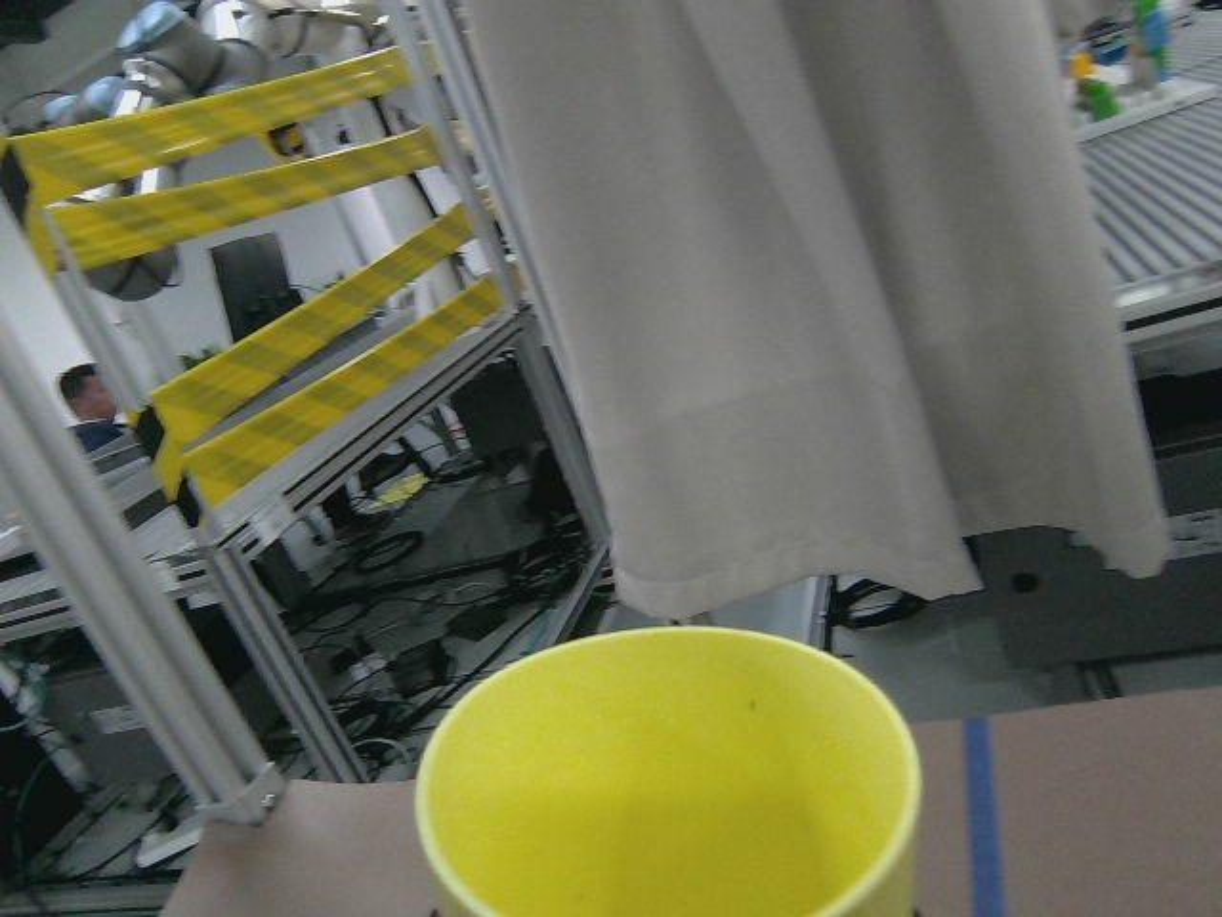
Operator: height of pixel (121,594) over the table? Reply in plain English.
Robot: It's 0.157 m up.
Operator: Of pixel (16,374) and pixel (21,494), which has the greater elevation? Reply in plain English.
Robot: Pixel (16,374) is higher.
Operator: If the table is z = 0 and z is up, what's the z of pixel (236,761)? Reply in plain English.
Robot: Its height is 0.042 m.
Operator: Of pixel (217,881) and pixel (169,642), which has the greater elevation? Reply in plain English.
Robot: Pixel (169,642) is higher.
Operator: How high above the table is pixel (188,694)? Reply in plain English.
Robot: Its height is 0.092 m.
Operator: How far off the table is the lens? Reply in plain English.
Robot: The camera is at 0.285 m.
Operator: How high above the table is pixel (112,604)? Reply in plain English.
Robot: It's 0.156 m up.
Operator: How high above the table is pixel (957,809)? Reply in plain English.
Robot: It's 0.000 m up.
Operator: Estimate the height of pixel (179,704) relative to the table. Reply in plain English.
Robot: Its height is 0.092 m.
